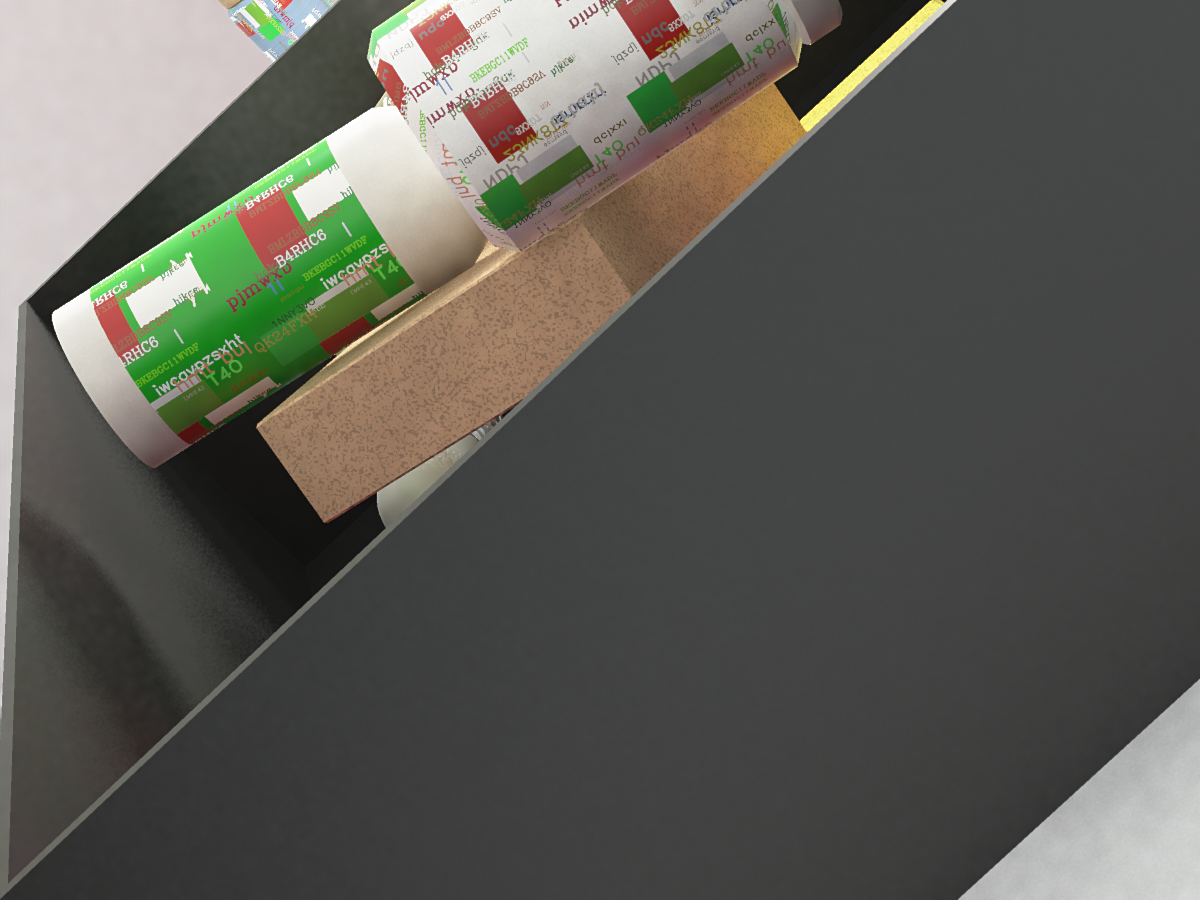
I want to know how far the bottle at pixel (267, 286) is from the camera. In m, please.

1.007 m

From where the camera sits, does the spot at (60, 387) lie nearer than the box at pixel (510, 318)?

no

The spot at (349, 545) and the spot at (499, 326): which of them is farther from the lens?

the spot at (349, 545)

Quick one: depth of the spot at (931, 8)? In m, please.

1.142 m

